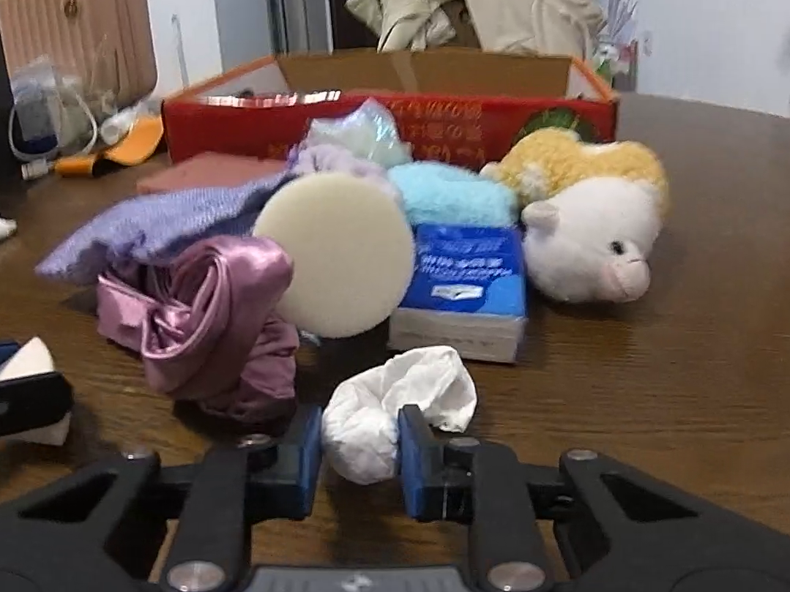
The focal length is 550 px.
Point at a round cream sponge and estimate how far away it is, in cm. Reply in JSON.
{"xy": [336, 255], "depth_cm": 18.5}
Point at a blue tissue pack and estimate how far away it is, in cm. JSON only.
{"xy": [464, 285], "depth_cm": 21.3}
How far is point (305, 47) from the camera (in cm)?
405.5
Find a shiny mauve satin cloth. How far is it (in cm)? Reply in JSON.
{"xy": [204, 325], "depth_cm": 15.2}
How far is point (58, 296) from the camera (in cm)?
28.0
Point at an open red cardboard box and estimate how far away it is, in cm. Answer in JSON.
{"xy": [455, 129], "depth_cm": 33.5}
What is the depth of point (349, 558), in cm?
14.1
